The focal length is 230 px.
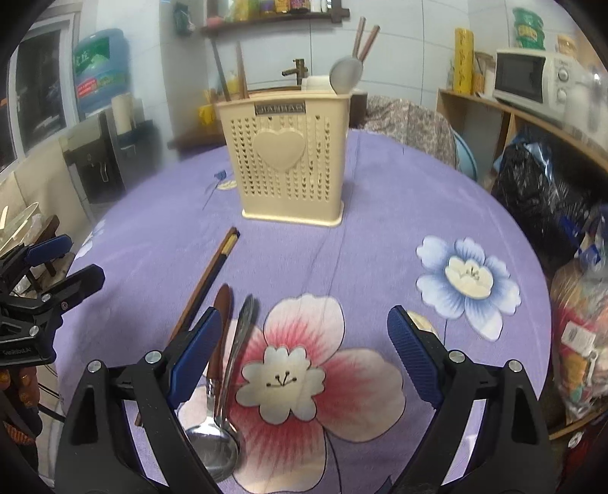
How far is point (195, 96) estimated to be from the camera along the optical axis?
94.5 cm

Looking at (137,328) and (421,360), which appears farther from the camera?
(137,328)

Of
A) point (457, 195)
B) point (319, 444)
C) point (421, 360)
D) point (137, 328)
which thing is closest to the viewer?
point (421, 360)

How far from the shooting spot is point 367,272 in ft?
0.746

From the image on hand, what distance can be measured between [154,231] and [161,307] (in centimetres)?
15.1

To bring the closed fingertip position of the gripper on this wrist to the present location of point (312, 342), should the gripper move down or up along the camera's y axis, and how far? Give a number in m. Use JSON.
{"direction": "down", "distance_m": 0.040}

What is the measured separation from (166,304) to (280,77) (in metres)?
1.235

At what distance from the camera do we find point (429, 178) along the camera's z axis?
1.244 feet

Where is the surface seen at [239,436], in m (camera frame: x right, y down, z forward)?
(-0.045, 0.131, 0.115)

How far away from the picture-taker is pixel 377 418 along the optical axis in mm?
123

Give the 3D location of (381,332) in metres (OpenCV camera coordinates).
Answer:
(0.063, 0.072, 0.177)

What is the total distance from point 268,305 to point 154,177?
1.572ft

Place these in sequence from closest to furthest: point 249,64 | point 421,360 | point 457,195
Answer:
1. point 421,360
2. point 457,195
3. point 249,64

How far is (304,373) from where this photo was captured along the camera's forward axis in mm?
155

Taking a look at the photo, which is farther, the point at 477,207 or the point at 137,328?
the point at 477,207

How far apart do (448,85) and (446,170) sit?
95.2 cm

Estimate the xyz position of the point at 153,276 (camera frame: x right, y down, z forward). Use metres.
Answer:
(-0.176, 0.037, 0.230)

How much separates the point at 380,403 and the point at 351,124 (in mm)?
811

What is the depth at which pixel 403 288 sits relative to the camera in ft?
0.686

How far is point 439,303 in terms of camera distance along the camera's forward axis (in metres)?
0.191

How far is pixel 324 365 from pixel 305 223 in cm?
17.5

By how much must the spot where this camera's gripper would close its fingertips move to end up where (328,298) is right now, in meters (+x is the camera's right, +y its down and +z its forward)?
(0.020, 0.011, 0.078)

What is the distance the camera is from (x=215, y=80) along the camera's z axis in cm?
100.4

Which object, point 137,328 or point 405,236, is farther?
point 405,236

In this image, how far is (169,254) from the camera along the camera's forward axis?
0.259 meters

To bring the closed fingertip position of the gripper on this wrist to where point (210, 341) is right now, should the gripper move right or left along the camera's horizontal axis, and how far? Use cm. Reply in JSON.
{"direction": "left", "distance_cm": 4.4}

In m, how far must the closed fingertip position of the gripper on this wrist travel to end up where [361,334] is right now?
0.075
